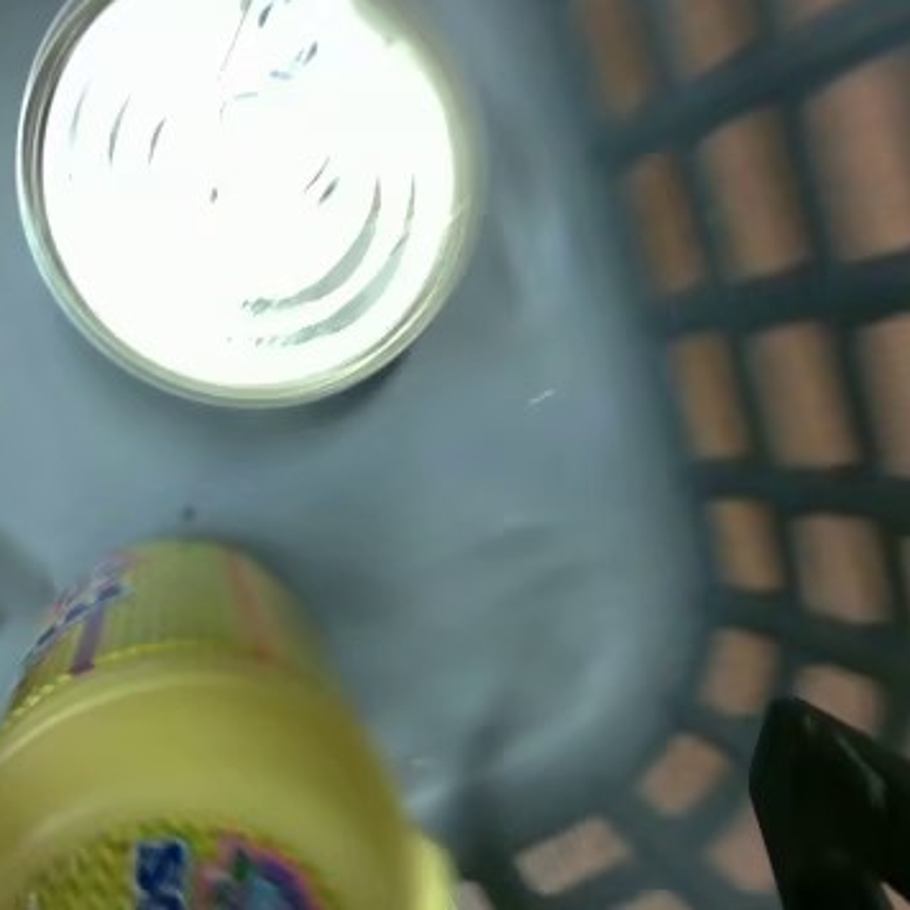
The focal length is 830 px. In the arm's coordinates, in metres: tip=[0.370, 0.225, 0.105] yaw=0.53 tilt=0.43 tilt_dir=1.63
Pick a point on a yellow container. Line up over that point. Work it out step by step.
Yellow container: pixel (177, 786)
Spot straight below the gripper: (332, 745)
Gap right in the image ≈ -0.018 m
Gap up in the image ≈ 0.003 m
Image right, in the arm's axes = (cos(yaw), sin(yaw)) = (cos(0.53), sin(0.53)) = (0.863, 0.506)
Image up, in the arm's axes = (-sin(yaw), cos(yaw)) = (-0.506, 0.863)
Move = gap right * image right + gap up * image up = -0.018 * (0.863, 0.506) + 0.003 * (-0.506, 0.863) = (-0.017, -0.007) m
New position = tip + move = (0.370, 0.225) + (-0.017, -0.007) = (0.353, 0.218) m
Distance to move = sqrt((-0.017)^2 + (-0.007)^2) = 0.018 m
Lined up before moving (within 0.02 m)? 0.018 < 0.02, so yes
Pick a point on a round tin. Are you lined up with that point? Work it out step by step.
Round tin: pixel (246, 152)
Spot straight below the gripper: (332, 745)
Gap right in the image ≈ -0.005 m
Gap up in the image ≈ 0.078 m
Image right, in the arm's axes = (cos(yaw), sin(yaw)) = (cos(0.53), sin(0.53)) = (0.863, 0.506)
Image up, in the arm's axes = (-sin(yaw), cos(yaw)) = (-0.506, 0.863)
Move = gap right * image right + gap up * image up = -0.005 * (0.863, 0.506) + 0.078 * (-0.506, 0.863) = (-0.044, 0.065) m
New position = tip + move = (0.370, 0.225) + (-0.044, 0.065) = (0.326, 0.290) m
Distance to move = sqrt((-0.044)^2 + 0.065^2) = 0.078 m
Lined up (within 0.02 m)? 0.078 >= 0.02, so no
